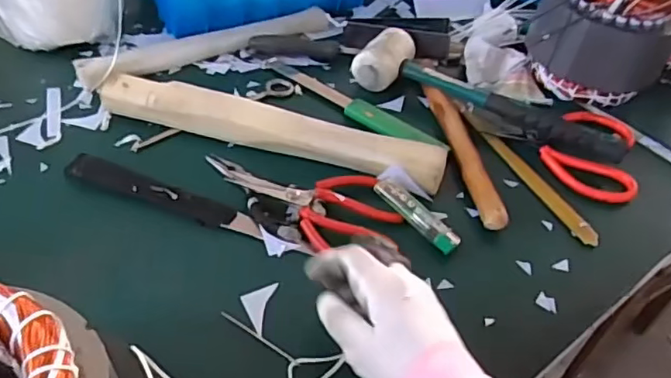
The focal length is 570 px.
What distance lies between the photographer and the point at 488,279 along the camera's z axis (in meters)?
0.471

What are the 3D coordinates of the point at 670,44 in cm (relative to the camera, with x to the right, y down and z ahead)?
(33.1, -14.3, 56.6)

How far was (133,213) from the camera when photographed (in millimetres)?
475

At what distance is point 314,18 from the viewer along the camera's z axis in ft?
2.269

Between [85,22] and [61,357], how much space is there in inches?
19.12

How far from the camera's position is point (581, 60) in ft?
1.962

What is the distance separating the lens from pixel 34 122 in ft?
1.825

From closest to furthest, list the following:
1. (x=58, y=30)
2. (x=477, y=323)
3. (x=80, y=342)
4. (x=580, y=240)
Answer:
(x=80, y=342), (x=477, y=323), (x=580, y=240), (x=58, y=30)

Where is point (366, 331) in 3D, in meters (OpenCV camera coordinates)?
(0.019, 0.085, 0.342)

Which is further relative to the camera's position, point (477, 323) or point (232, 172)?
point (232, 172)

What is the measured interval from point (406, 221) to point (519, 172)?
136 mm

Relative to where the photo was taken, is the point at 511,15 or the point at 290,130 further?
the point at 511,15

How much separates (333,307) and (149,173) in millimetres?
233

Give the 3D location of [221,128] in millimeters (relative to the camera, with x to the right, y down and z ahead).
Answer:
(-106, -57, 538)

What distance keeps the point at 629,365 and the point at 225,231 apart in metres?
1.077

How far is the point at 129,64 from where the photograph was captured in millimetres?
611

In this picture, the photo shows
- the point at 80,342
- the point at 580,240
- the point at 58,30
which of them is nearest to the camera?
the point at 80,342

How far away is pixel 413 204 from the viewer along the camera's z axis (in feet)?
1.605

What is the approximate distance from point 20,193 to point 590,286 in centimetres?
48.3

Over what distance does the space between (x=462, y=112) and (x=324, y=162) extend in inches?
6.92

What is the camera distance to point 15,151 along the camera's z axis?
529mm

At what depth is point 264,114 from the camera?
1.771ft

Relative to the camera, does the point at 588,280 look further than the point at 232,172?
No
